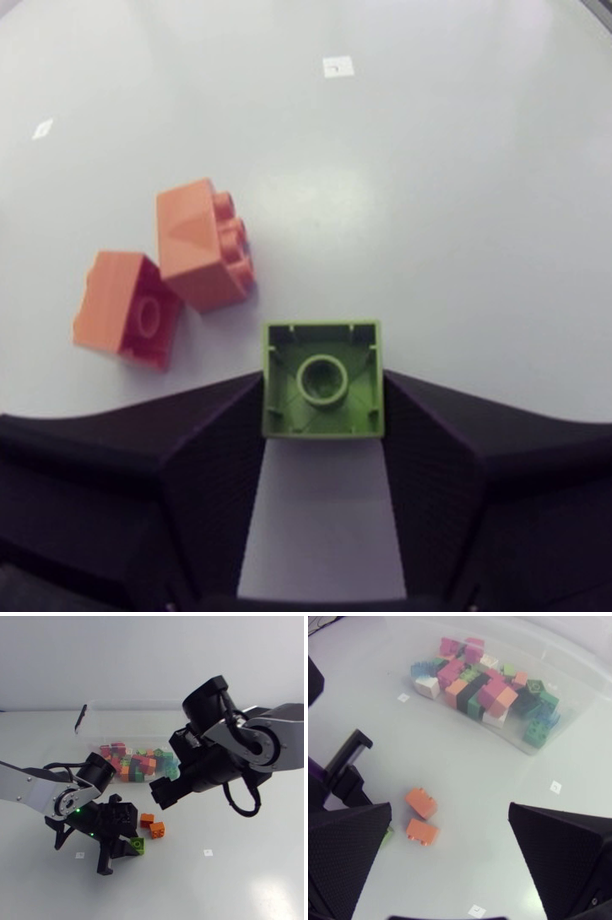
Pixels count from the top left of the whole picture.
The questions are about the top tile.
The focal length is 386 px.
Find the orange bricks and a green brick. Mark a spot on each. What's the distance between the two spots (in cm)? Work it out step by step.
Orange bricks: pixel (203, 244), depth ≈ 10.6 cm
Green brick: pixel (323, 375), depth ≈ 10.4 cm
Gap across the image ≈ 5.0 cm
Depth gap = 10.6 − 10.4 = 0.2 cm
Total distance = √(gap across the image² + depth gap²) = √(5.0² + 0.2²) = 5.0 cm
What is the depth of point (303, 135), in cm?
16.1
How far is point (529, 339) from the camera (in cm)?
11.7
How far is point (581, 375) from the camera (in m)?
0.109
